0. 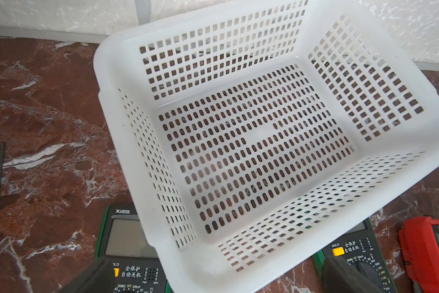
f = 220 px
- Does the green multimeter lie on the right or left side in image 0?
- Left.
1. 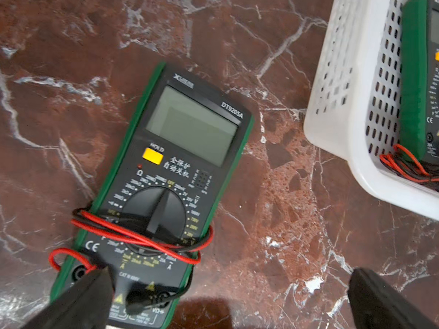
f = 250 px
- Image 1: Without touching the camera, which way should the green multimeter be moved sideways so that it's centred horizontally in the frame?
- Left.
